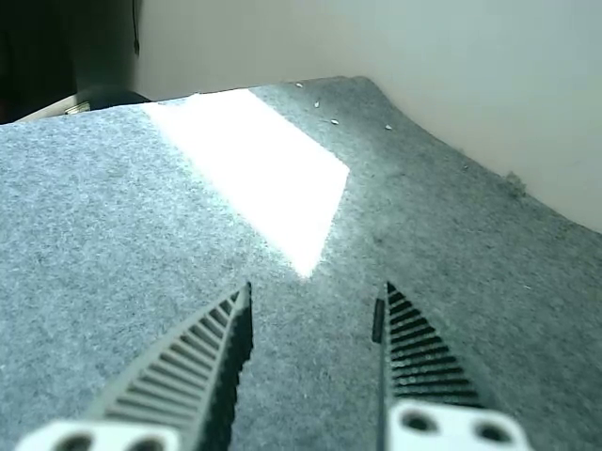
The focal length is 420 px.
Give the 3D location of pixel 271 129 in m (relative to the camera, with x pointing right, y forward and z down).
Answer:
(-0.033, 0.494, -0.115)

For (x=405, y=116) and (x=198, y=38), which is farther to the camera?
(x=198, y=38)

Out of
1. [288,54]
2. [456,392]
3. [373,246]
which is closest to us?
[456,392]

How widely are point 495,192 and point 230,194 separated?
30.4 centimetres

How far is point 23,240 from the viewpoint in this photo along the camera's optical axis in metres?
0.289

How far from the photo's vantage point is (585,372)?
0.996 feet

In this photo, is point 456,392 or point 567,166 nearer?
point 456,392

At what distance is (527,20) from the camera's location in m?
0.455

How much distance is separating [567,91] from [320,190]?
0.929 feet

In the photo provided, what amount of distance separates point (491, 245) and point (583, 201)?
148 mm

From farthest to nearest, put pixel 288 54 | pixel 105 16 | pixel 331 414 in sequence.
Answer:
pixel 105 16 → pixel 288 54 → pixel 331 414

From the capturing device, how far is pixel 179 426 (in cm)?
7.9

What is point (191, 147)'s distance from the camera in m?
0.425

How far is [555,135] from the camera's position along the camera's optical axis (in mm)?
466

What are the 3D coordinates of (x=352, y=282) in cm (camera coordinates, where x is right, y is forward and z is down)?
(4.0, 32.3, 4.2)

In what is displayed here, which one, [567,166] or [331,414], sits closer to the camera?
[331,414]

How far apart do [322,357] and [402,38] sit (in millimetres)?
483

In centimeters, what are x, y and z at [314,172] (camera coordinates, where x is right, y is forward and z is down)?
(1.6, 43.8, -5.7)

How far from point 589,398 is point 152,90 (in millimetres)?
1441

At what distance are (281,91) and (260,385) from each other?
440mm

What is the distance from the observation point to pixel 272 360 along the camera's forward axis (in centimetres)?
25.6

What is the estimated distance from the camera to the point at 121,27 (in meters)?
1.608

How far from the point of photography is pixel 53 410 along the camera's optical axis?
0.692 ft
